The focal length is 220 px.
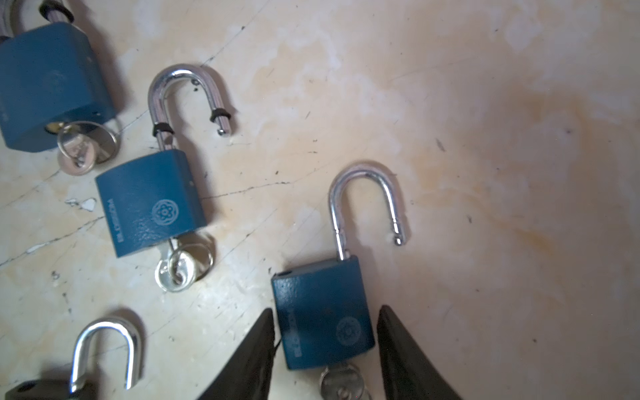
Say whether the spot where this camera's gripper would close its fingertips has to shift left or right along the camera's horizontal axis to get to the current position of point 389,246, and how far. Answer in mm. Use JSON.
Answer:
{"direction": "right", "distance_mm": 31}

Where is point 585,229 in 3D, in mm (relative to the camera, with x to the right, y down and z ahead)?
(116, 14, 99)

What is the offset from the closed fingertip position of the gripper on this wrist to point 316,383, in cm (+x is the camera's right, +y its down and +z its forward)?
(-0.2, 2.9, 0.7)

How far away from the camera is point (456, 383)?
0.098 meters

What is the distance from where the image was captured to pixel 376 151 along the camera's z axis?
0.104 metres

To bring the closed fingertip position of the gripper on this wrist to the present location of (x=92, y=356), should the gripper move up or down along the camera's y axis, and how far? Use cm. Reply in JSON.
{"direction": "down", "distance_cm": 2.0}

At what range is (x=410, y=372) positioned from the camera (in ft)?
0.201

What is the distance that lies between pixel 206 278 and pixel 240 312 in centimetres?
2.2

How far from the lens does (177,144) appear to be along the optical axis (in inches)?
4.22

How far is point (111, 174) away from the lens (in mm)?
93

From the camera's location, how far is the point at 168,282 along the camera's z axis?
97mm

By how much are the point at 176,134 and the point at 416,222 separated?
0.392 feet

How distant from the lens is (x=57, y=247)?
0.354ft

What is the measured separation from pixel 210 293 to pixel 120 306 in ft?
0.144

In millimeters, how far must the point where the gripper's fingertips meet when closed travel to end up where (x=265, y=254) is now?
37

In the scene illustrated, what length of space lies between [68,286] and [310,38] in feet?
0.526

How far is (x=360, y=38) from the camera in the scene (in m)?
0.106

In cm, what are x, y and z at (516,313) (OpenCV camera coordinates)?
(8.4, 4.8, 9.8)

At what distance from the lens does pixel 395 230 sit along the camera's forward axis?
0.102 metres

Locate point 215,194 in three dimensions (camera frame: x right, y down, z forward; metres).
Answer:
(-0.051, 0.000, 0.106)

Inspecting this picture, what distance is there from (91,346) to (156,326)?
33mm
